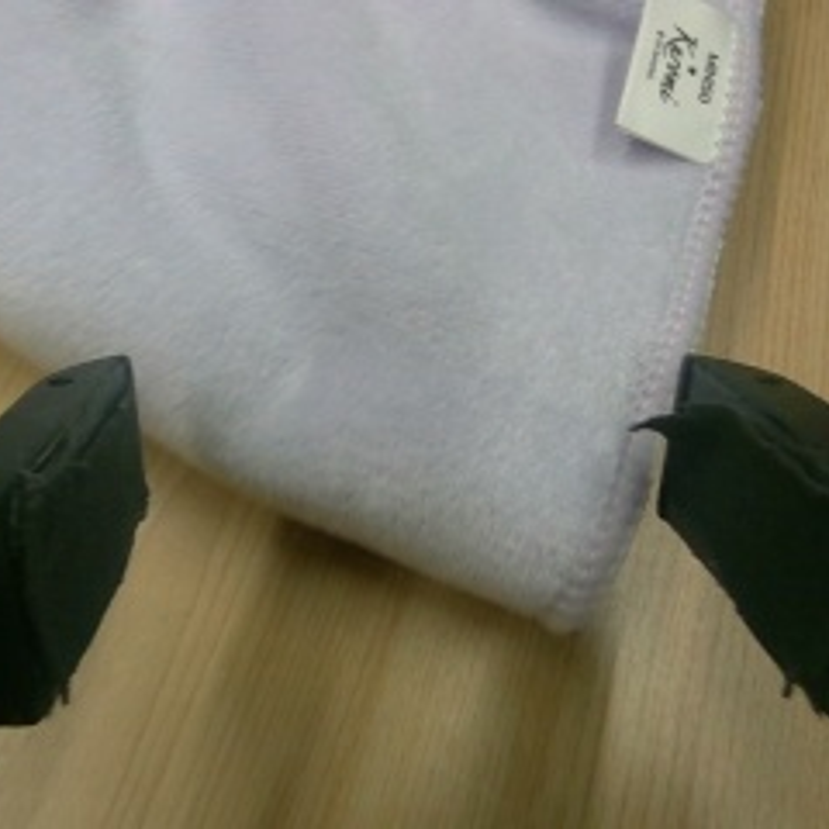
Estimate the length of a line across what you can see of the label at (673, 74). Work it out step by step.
Physical span ≈ 2.1 cm
Edges: (629, 62), (729, 89)
Span in pixels = sqrt((729 - 629)^2 + (89 - 62)^2) = 104 px
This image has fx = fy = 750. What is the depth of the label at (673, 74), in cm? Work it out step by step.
Distance = focal length * physical span / span in pixels = 750 * 2.1 / 104 = 15.1 cm
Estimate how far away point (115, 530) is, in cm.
9.0
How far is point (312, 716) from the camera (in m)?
0.118
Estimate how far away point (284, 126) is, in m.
0.148
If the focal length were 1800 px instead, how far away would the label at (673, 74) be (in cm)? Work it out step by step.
Distance = focal length * physical span / span in pixels = 1800 * 2.1 / 104 = 36.3 cm
